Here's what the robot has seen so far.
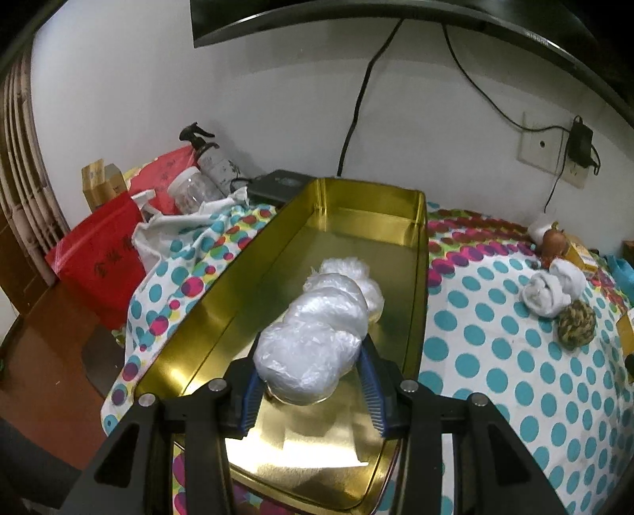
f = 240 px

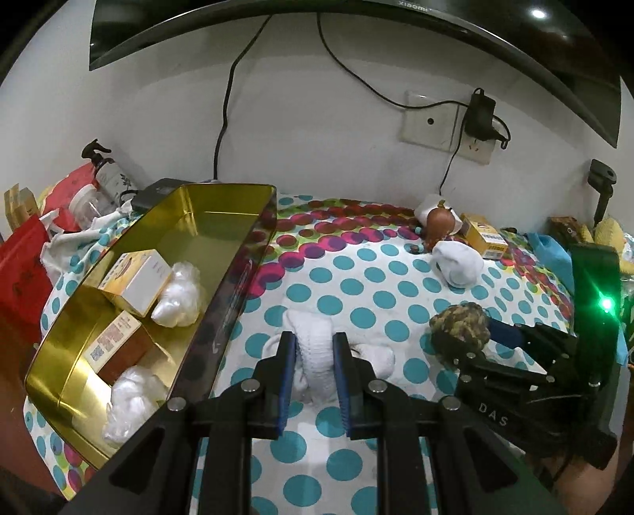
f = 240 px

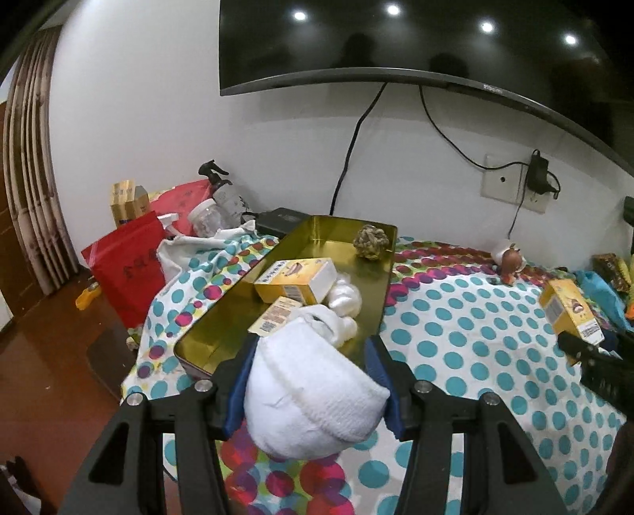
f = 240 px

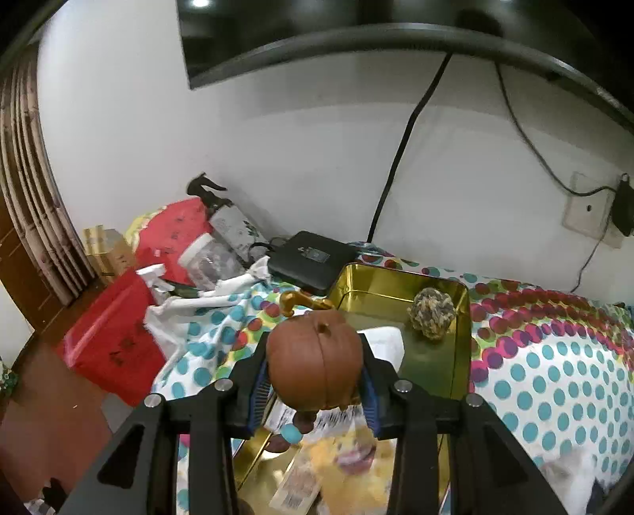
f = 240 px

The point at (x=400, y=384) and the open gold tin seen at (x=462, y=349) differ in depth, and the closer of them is the point at (x=400, y=384).
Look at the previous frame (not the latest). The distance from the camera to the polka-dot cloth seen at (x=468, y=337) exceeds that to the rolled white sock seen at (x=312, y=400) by 17 cm.
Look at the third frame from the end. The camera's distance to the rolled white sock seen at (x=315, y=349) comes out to 12 cm.
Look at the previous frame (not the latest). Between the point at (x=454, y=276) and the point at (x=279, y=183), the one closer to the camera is the point at (x=454, y=276).
